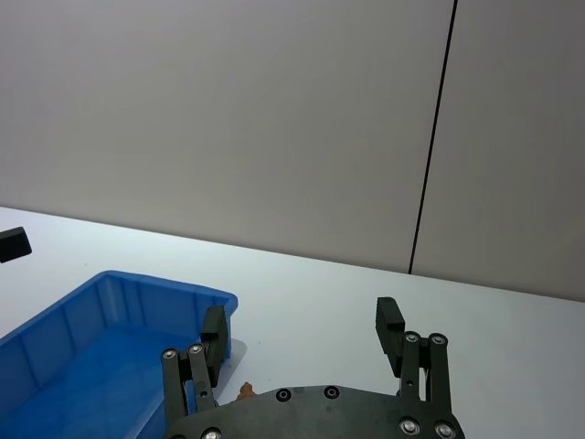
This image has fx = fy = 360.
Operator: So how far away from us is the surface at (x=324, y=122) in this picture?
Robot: about 21 inches
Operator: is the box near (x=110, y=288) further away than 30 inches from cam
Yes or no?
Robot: no
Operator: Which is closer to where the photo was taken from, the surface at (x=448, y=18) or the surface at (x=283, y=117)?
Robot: the surface at (x=448, y=18)
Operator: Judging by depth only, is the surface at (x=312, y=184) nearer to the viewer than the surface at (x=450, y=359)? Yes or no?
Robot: no
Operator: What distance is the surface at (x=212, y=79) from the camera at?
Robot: about 22 inches
